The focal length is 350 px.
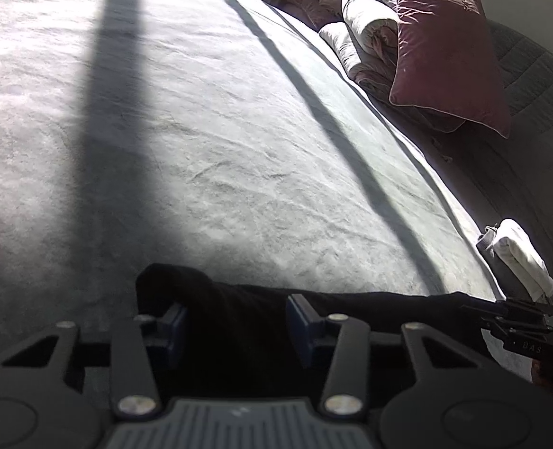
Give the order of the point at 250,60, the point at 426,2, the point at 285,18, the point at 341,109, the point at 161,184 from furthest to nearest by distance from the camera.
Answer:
the point at 285,18 → the point at 426,2 → the point at 341,109 → the point at 250,60 → the point at 161,184

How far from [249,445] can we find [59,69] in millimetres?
308

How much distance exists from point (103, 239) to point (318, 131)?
1.280 ft

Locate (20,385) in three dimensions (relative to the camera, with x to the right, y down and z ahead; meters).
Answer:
(-0.052, 0.034, 0.054)

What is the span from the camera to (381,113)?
91.9 cm

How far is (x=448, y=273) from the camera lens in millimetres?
435

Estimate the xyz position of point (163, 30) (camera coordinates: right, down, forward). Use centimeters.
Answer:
(-15.4, -27.6, 43.0)

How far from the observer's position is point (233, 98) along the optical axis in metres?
0.394

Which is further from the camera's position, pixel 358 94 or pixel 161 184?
pixel 358 94

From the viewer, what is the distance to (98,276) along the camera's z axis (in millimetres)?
156

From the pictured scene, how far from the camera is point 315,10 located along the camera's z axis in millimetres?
1768

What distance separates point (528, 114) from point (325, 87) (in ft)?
2.878

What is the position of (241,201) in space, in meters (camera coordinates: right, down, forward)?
(-0.026, -0.017, 0.268)

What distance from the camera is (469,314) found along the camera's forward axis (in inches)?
12.85

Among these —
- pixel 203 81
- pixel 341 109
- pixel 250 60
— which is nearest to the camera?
pixel 203 81

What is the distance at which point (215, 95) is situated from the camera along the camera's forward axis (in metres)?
0.375

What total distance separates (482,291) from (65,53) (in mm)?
636

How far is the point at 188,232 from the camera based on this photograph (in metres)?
0.214

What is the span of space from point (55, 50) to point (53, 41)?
0.020 m

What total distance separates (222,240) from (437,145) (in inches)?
42.99

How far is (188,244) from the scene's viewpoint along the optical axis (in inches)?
8.17

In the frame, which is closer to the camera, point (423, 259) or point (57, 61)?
point (57, 61)

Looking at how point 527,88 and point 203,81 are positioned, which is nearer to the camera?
point 203,81
